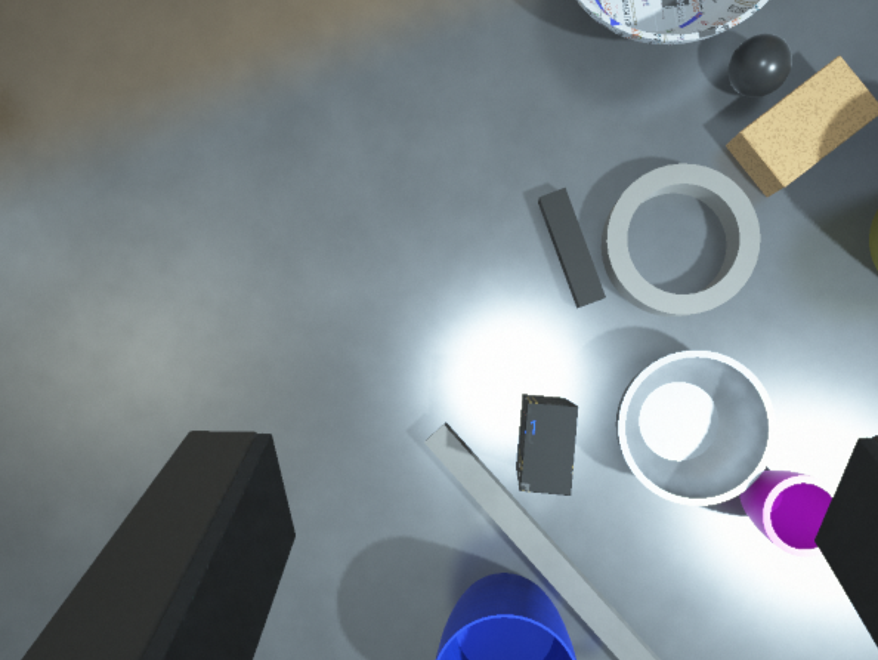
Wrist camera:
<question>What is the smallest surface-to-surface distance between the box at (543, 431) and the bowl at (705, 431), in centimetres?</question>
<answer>3.1 cm</answer>
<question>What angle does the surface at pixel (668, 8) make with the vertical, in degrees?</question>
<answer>90°</answer>
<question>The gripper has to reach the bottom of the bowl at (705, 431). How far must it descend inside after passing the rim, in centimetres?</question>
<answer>3.8 cm</answer>
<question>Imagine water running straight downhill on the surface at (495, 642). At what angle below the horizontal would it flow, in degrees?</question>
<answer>0°</answer>
